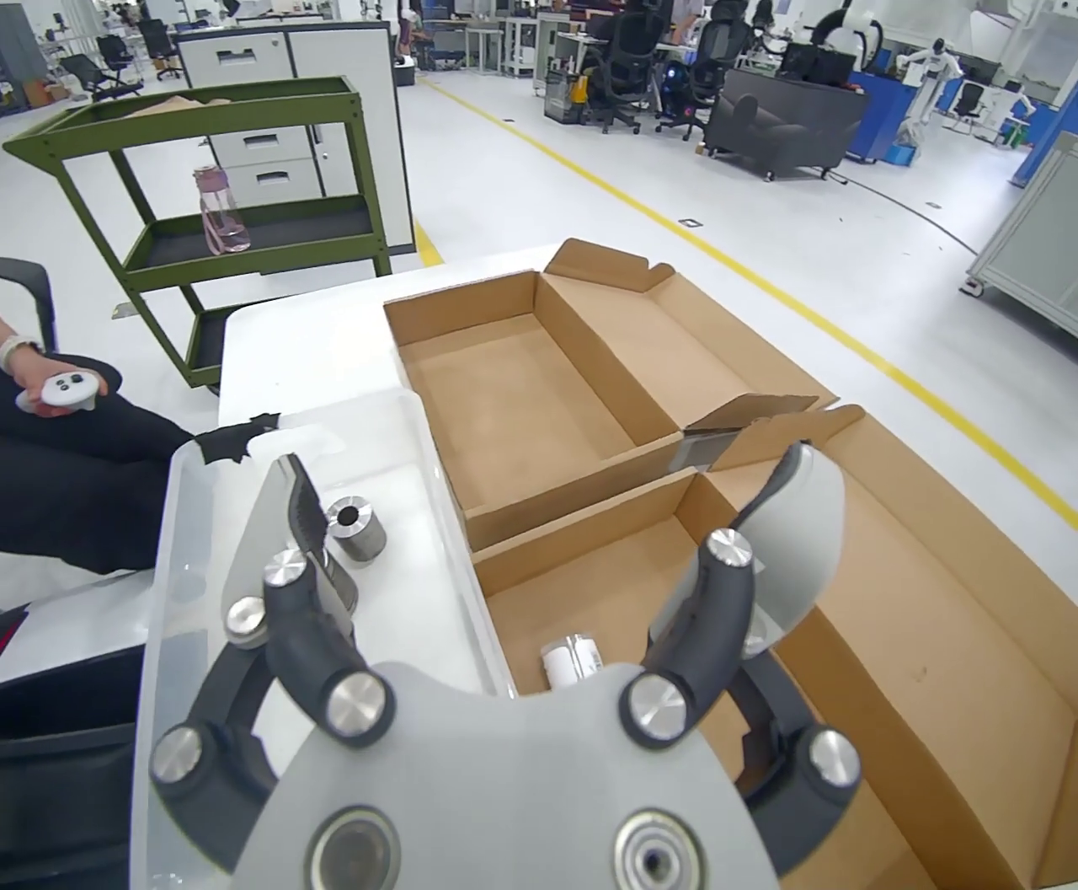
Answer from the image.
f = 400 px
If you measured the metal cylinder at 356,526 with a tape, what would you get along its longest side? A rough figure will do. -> I'd guess 60 mm.
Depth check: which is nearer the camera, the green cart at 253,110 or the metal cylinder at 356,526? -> The closer one is the metal cylinder.
